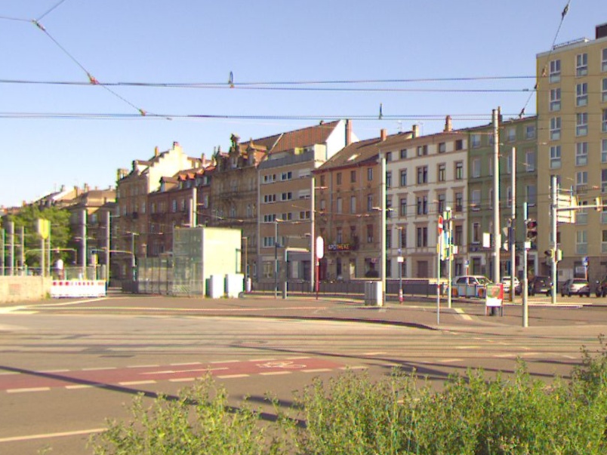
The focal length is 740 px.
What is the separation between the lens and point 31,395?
934 centimetres

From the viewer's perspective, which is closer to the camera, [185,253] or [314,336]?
[314,336]

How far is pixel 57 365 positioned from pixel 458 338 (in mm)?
8436

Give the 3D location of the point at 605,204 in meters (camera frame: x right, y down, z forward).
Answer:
(27.74, -2.17, 65.46)

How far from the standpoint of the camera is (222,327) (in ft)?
66.6

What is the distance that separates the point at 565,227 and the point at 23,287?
47558 millimetres

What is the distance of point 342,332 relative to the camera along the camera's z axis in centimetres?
1790

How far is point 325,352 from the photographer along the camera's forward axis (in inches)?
537

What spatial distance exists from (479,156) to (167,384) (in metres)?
71.4

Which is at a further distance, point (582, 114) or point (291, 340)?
point (582, 114)

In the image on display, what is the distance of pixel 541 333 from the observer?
17.3 meters

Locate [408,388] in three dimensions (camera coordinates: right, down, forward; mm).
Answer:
(1357, 1989, 9355)

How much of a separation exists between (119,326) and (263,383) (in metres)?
11.4

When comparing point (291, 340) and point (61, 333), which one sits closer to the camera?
point (291, 340)

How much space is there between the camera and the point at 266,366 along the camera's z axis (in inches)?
461

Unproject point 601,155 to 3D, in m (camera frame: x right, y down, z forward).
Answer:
(27.51, -6.50, 65.86)

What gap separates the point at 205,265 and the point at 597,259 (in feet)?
124

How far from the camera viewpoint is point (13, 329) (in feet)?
65.6

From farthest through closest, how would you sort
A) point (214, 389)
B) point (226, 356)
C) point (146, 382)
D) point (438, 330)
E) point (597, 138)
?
1. point (597, 138)
2. point (438, 330)
3. point (226, 356)
4. point (146, 382)
5. point (214, 389)

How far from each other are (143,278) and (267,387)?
194 feet

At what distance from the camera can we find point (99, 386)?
33.1 ft

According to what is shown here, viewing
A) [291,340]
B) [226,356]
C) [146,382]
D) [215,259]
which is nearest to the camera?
[146,382]

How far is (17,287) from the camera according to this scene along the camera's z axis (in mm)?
42589
